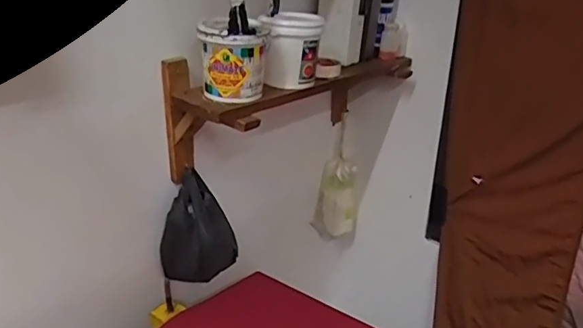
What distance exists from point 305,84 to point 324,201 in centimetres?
55.3

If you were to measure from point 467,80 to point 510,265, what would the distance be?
460 mm

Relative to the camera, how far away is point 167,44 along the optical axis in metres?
0.958

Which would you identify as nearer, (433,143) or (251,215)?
(433,143)

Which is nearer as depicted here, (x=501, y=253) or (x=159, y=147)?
(x=159, y=147)

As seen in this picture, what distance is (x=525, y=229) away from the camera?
1.199 metres

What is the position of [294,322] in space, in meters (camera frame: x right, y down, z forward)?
(0.006, 0.300, 0.990)

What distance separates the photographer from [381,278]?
1.529m

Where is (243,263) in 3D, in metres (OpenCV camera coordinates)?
(-0.152, 0.317, 1.664)

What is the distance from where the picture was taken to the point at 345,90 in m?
1.347

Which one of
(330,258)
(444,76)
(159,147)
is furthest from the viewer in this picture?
(330,258)

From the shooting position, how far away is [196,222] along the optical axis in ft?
3.421

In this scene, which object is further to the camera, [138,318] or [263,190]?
[263,190]

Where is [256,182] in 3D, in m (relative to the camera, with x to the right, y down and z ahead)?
(-0.107, 0.056, 1.603)

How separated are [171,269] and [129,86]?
395 millimetres

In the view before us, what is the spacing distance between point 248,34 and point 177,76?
8.08 inches

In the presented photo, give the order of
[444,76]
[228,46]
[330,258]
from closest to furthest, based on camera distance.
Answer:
1. [228,46]
2. [444,76]
3. [330,258]

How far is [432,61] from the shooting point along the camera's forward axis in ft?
3.987

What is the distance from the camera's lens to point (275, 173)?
157.7 cm

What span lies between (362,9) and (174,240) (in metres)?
0.635

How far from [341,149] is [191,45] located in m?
0.619

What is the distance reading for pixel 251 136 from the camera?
1531 millimetres

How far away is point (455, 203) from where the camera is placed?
50.92 inches
